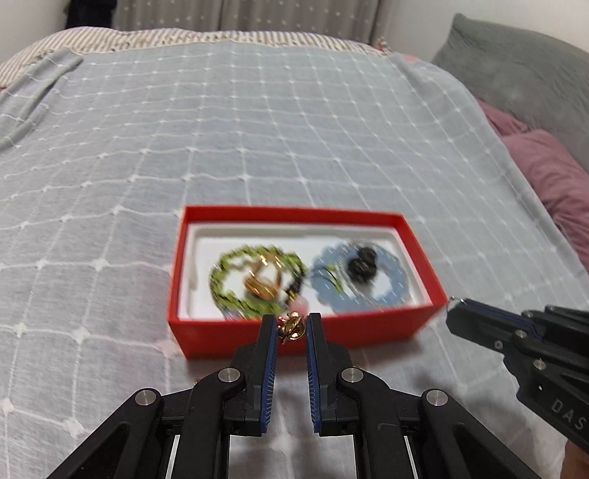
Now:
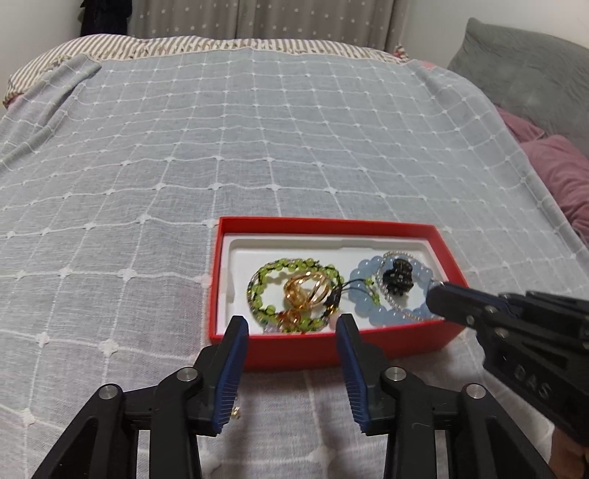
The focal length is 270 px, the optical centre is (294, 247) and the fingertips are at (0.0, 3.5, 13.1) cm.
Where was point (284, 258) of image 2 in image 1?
[246, 246]
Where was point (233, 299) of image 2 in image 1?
[196, 287]
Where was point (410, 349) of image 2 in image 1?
[374, 339]
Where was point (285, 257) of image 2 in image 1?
[248, 244]
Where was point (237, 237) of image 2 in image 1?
[202, 225]
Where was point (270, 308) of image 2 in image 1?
[232, 295]
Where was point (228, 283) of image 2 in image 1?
[191, 271]
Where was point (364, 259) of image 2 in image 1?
[327, 247]
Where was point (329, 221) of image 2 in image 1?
[295, 210]
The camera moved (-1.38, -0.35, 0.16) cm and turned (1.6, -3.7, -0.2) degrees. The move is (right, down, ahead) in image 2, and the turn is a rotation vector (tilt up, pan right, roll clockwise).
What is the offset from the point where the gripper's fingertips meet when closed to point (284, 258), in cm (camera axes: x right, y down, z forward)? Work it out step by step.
Same point in image 1: (246, 246)
Lens distortion: small
Without the rotation = (246, 246) rotated by (-1.6, 3.7, 0.2) degrees = (264, 253)
Parallax in x = 264 - 284 = -20 px
Pixels from centre = 264 - 294 = -30 px
Depth = (focal length · move right - pixels from centre · move ahead) / parallax = (270 · (-1.38) - (-30) · 0.16) / (-20) = (-372.6 - (-4.8)) / (-20) = -367.8 / (-20) = 18.4 cm
Right of the camera = (x - centre x) · depth / focal length = (284 - 294) · 18.4 / 270 = -0.7 cm
Down from the camera = (y - centre y) · depth / focal length = (258 - 247) · 18.4 / 270 = 0.7 cm
Offset = (right, down, depth) - fingertips = (-0.7, 0.7, 18.4) - (0.0, 3.5, 13.1) = (-0.7, -2.8, 5.3) cm
If I closed now, would that point be between the fingertips? no
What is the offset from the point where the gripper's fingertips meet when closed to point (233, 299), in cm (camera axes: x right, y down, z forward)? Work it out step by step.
Same point in image 1: (196, 287)
Lens distortion: too large to triangulate
Estimated depth ≈ 16.0 cm
Right of the camera = (x - centre x) · depth / focal length = (233 - 294) · 16.0 / 270 = -3.6 cm
Down from the camera = (y - centre y) · depth / focal length = (299 - 247) · 16.0 / 270 = 3.1 cm
Offset = (right, down, depth) - fingertips = (-3.6, 3.1, 16.0) - (0.0, 3.5, 13.1) = (-3.6, -0.4, 2.9) cm
If I closed now, would that point be between the fingertips? no
